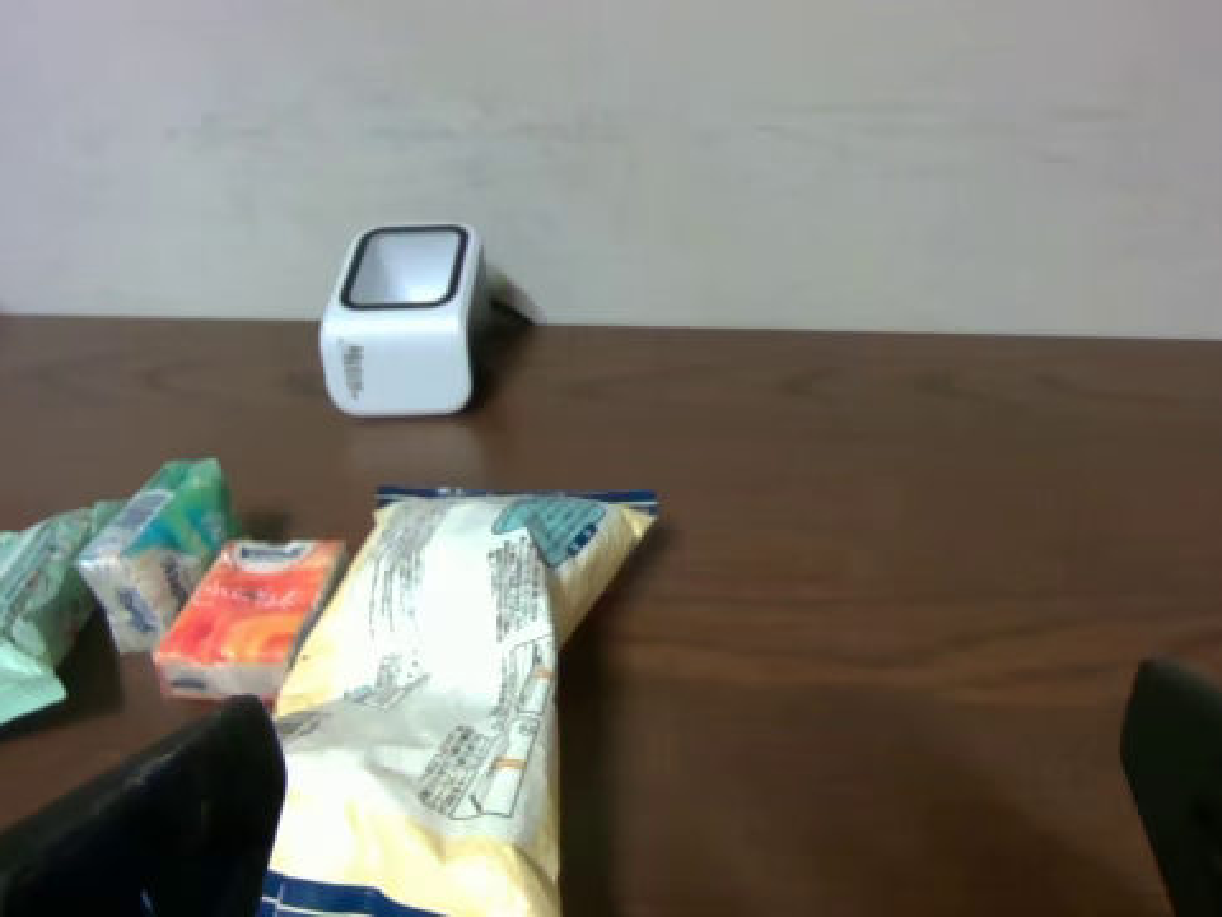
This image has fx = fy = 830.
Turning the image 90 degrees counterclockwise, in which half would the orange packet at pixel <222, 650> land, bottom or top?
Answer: bottom
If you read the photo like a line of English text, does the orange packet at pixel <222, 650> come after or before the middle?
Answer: before
